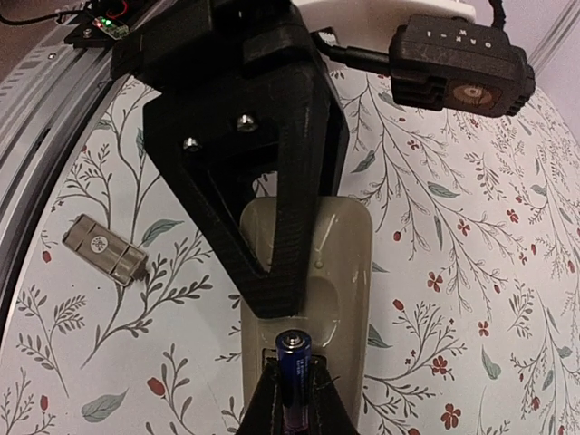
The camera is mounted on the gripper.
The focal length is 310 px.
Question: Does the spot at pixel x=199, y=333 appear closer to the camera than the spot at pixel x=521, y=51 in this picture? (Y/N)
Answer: N

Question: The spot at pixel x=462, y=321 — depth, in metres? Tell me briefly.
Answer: I'd say 0.184 meters.

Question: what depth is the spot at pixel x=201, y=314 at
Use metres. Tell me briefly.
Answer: Maybe 0.157 meters.

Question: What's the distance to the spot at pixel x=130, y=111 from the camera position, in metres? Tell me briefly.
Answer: Its depth is about 0.218 meters.

